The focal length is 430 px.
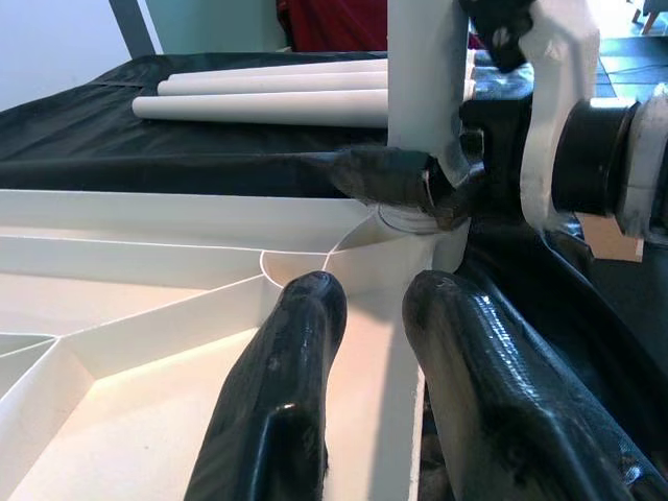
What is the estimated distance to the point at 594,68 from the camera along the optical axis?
0.16 metres

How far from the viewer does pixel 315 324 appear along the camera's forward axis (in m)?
0.07

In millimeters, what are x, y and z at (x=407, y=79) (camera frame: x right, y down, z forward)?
(30, -76, 186)

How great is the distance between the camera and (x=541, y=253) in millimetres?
230

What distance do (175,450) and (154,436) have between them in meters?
0.01

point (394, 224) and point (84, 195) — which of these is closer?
point (394, 224)

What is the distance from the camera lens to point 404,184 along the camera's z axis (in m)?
0.19

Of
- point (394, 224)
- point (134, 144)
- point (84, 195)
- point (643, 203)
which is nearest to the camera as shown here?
point (643, 203)

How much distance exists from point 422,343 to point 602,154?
117 millimetres

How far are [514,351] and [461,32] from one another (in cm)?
15.5

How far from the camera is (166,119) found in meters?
0.49

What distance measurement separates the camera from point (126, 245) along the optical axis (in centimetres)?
25.0

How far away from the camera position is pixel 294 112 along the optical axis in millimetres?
408

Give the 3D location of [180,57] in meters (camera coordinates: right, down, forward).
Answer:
(-0.276, -0.335, 0.723)

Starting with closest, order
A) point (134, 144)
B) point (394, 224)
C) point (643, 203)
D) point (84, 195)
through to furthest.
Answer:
point (643, 203) → point (394, 224) → point (84, 195) → point (134, 144)

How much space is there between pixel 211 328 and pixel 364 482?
0.342ft

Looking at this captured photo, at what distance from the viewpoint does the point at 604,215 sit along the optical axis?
0.17 meters

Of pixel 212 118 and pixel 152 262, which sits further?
pixel 212 118

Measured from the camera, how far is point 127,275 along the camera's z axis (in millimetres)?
261

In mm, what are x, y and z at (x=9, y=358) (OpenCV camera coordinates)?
(-156, 50, 198)

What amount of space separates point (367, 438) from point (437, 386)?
0.10 metres

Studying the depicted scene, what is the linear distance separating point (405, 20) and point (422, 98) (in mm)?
32

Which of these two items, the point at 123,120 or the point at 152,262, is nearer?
the point at 152,262
